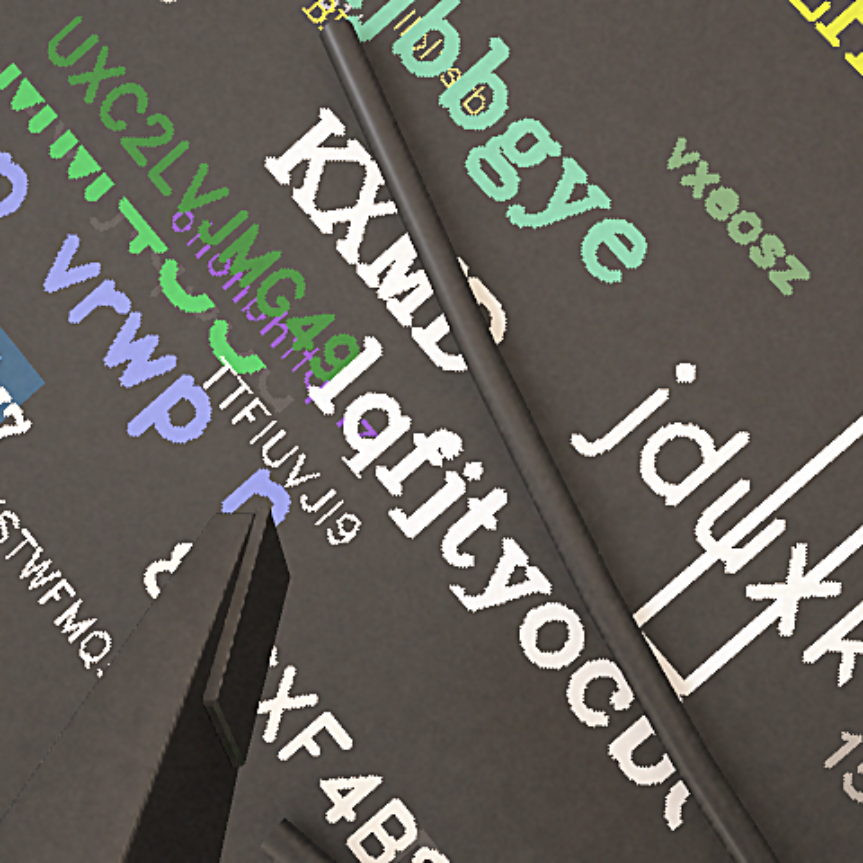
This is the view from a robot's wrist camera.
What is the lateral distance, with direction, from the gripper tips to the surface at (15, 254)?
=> Left by 11 cm.
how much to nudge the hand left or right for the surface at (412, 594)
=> Left by 4 cm.
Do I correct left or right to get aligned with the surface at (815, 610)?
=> Right.
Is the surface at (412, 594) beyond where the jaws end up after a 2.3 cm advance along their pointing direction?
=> No.
